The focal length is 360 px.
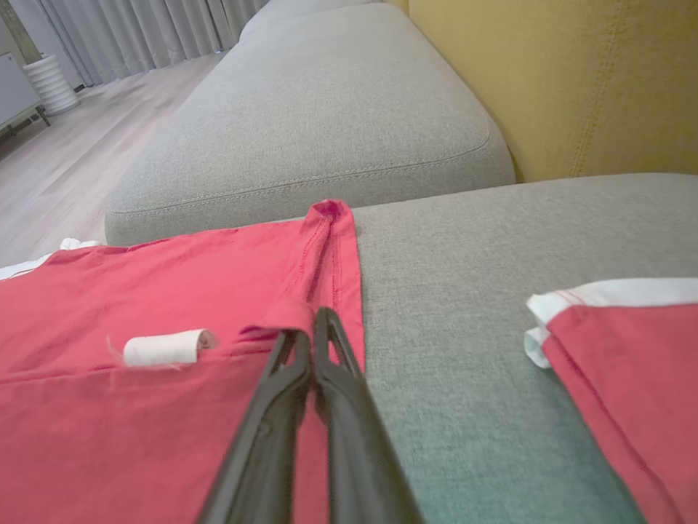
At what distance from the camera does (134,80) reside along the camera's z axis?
2.869 metres

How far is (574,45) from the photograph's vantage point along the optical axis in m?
0.357

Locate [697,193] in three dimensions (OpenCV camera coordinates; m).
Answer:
(0.243, -0.047, 0.271)

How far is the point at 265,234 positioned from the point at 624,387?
0.229m

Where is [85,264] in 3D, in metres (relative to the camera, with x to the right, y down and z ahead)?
(-0.216, 0.001, 0.272)

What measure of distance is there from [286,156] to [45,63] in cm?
309.5

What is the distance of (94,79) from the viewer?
3.036m

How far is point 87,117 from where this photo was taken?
7.363 ft

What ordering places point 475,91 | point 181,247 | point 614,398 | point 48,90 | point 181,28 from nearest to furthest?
point 614,398 < point 181,247 < point 475,91 < point 48,90 < point 181,28

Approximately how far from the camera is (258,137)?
0.473m

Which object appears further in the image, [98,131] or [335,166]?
[98,131]

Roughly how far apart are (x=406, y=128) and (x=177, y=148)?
31.3 centimetres

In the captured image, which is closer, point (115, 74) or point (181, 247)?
point (181, 247)

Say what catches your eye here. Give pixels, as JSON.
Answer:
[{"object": "rolled white label", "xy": [162, 348]}, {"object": "garment", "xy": [61, 379]}]

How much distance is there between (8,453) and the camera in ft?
0.461

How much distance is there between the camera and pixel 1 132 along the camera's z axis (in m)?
1.955

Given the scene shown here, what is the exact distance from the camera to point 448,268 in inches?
8.68

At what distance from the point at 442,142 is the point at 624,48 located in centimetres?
16.6
